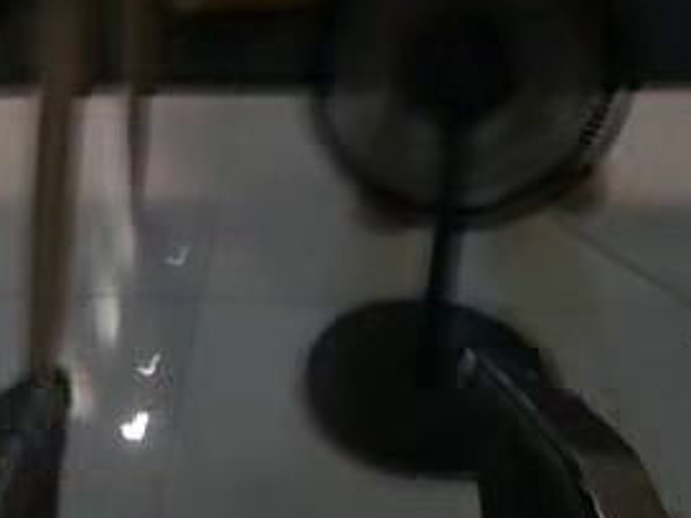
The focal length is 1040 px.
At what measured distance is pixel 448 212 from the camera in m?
1.092

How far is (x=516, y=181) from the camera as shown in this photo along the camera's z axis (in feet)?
3.569

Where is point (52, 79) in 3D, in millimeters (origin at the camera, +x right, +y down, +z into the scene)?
(-268, -165, 928)

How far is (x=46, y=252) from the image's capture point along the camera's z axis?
1.006m

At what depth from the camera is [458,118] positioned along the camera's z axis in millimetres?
1080

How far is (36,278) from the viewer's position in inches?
40.17

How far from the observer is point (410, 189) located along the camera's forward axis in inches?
42.74

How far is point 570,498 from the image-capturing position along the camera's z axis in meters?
0.079

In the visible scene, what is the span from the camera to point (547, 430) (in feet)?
0.277

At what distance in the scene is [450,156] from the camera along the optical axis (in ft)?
3.554
